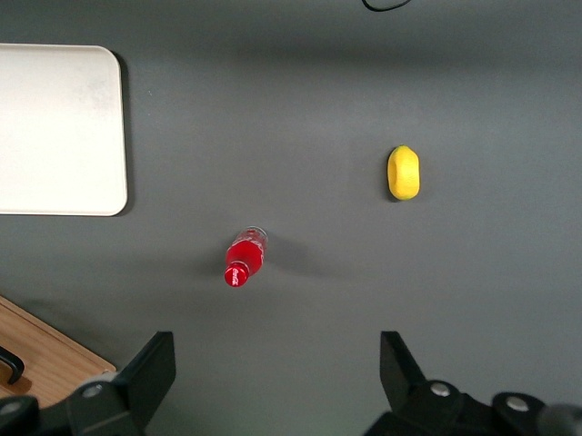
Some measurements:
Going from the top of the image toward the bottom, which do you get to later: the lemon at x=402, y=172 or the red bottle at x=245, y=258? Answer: the red bottle
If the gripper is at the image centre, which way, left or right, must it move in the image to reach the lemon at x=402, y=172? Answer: right
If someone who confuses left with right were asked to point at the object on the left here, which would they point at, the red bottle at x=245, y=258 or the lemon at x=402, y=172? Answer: the lemon
